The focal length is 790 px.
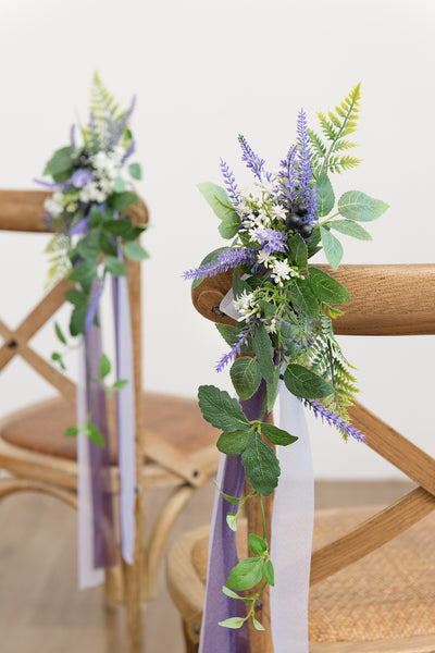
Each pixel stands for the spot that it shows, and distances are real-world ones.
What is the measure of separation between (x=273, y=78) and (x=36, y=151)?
3.13 ft

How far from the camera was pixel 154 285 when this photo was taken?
10.4 feet

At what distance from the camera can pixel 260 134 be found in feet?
10.2

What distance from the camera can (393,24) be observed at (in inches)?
117

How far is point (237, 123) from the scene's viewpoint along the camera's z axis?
3.09 m

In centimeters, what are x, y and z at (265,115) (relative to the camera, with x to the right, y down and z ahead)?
(19, -81, 307)

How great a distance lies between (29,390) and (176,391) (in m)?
0.60

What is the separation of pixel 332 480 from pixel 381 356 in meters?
0.55

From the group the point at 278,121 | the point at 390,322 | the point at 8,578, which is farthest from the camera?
the point at 278,121

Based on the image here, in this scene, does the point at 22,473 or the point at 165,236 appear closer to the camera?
the point at 22,473

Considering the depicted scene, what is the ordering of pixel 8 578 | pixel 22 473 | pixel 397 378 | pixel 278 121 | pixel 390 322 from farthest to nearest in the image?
1. pixel 278 121
2. pixel 8 578
3. pixel 22 473
4. pixel 397 378
5. pixel 390 322

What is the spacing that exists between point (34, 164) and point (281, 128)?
972 mm

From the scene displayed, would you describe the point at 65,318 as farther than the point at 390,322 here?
Yes

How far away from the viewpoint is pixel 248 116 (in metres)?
3.05

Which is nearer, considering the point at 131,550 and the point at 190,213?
the point at 131,550

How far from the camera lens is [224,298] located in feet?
2.22

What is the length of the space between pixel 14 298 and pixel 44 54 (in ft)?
3.09

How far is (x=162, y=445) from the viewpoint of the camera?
1.52 meters

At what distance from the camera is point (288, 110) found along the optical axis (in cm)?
307

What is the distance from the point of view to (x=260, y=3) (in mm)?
2971

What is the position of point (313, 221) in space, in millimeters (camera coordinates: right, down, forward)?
(80, -88, 663)

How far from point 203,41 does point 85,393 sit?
6.43 ft

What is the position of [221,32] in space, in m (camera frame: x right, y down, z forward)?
(0.01, -1.11, 3.01)
